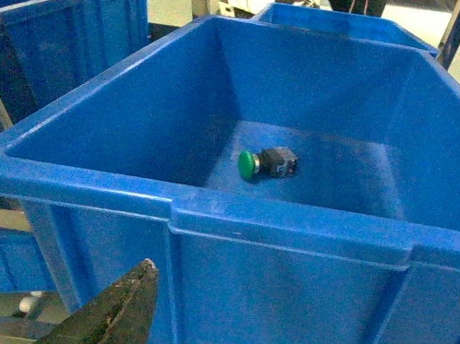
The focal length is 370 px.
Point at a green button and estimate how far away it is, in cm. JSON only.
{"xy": [247, 165], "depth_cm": 48.9}
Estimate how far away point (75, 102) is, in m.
0.247
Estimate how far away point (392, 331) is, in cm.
22.5
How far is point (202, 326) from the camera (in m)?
0.251
